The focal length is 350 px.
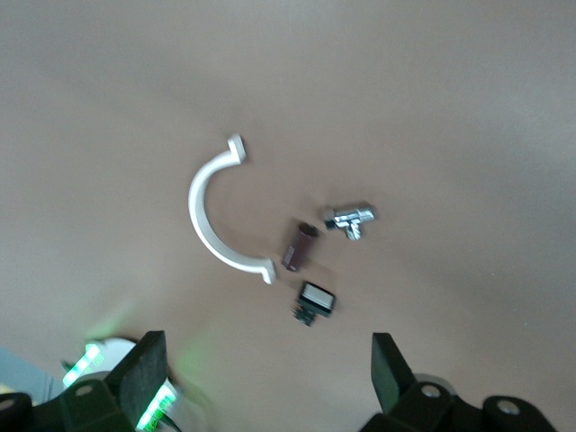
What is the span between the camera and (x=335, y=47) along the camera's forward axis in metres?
0.365

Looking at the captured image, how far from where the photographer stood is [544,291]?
418 mm

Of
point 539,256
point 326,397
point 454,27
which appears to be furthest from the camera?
point 326,397

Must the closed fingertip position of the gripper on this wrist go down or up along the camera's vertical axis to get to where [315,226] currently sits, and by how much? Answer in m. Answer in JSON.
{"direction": "up", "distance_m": 0.054}

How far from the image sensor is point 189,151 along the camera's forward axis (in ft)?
1.492

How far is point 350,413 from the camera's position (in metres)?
0.581

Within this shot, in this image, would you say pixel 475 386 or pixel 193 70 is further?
pixel 475 386

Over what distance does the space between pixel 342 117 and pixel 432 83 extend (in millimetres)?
98

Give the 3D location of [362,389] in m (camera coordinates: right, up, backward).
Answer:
(0.114, -0.270, -0.553)

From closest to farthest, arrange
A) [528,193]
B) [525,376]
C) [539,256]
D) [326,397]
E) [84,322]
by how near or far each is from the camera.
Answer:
[528,193] < [539,256] < [525,376] < [326,397] < [84,322]

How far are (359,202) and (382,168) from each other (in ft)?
0.161

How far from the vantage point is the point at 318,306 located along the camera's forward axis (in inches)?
18.40

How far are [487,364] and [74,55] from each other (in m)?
0.684

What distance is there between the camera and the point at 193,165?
46.1 cm

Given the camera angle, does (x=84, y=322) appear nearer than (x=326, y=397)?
No

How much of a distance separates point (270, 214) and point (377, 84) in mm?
205

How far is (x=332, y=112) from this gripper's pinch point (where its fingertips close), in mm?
298

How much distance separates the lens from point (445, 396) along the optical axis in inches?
4.01

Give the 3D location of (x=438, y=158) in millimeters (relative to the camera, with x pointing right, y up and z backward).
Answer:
(164, 68, -386)

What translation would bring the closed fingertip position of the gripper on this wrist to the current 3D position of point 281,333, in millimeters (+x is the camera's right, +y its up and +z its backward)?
(-5, -115, -381)

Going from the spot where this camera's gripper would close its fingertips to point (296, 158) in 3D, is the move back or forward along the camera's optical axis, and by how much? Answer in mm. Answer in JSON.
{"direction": "forward", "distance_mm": 260}

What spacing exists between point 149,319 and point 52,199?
251 mm

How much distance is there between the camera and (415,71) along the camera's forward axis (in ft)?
1.170

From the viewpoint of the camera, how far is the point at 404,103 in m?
0.371

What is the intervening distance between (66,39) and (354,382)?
62.6cm

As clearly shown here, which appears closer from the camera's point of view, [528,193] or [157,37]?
[528,193]

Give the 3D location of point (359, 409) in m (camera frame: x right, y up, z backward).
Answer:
(0.113, -0.313, -0.572)
